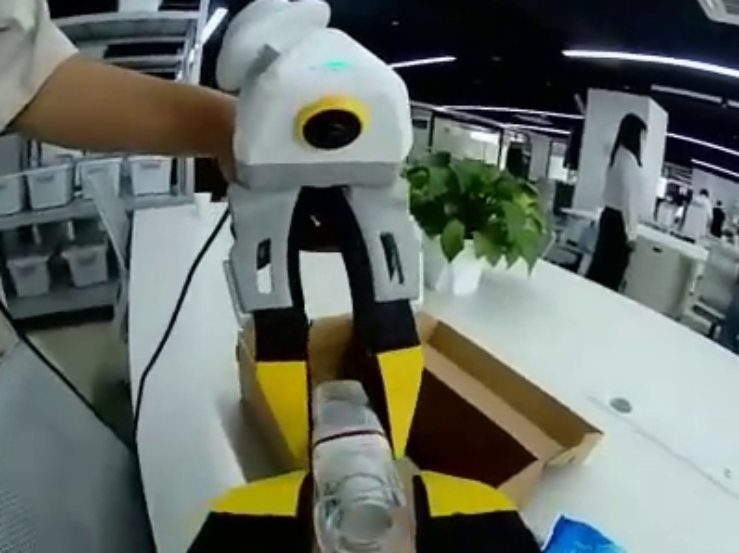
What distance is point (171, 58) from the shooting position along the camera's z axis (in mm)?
2632

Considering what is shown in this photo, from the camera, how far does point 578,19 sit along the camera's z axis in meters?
2.812

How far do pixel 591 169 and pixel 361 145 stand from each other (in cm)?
575.4

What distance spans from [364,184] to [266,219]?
0.048 meters

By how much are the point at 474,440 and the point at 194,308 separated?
0.530 meters

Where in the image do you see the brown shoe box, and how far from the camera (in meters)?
(511, 396), 0.453 meters

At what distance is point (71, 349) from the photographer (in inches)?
66.64

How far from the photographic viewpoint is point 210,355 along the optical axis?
51.3 centimetres

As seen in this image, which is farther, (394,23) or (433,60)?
(433,60)

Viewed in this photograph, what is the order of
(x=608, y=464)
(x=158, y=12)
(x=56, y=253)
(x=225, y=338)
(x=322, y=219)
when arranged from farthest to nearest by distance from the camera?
(x=56, y=253) → (x=158, y=12) → (x=225, y=338) → (x=608, y=464) → (x=322, y=219)

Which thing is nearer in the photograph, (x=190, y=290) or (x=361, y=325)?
(x=361, y=325)

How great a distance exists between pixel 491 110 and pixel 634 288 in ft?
13.988

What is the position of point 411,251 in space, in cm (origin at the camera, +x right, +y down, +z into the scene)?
(1.9, -1.2, 18.1)

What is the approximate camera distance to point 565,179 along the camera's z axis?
208.14 inches

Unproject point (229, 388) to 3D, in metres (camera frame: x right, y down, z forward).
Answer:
(-0.174, 0.137, 0.448)

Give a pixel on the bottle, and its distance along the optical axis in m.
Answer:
(359, 479), 0.103 m

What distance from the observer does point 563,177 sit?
5370 millimetres

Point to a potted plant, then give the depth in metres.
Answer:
(474, 210), 0.729 metres

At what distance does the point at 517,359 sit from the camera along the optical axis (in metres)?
0.589

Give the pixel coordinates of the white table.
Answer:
(697, 424)

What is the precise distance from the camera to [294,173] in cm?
16.4
